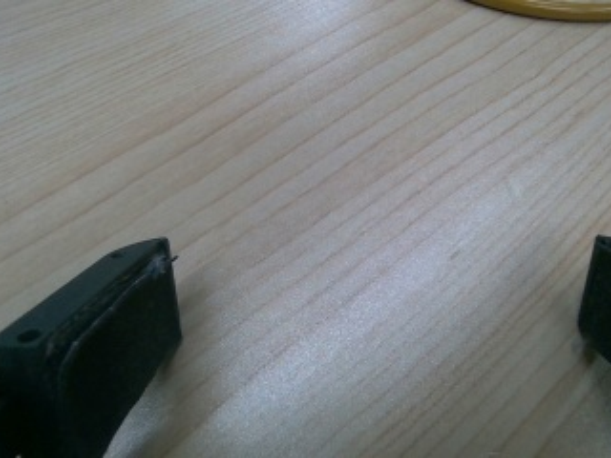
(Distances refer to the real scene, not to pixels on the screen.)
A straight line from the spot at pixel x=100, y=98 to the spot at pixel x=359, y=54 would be 8.4 centimetres long.
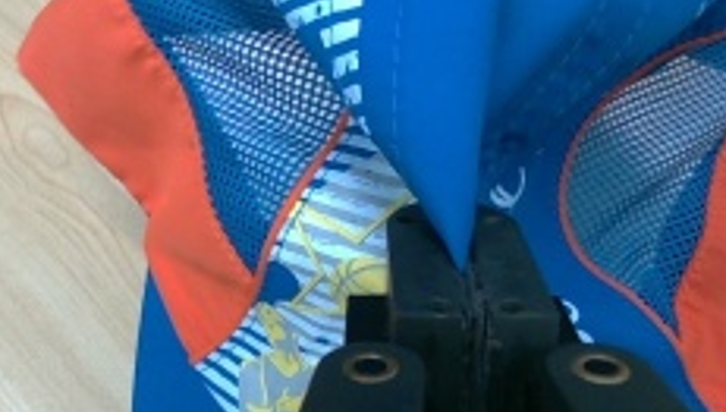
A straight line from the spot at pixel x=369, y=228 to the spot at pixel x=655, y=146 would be 6.1 centimetres long.
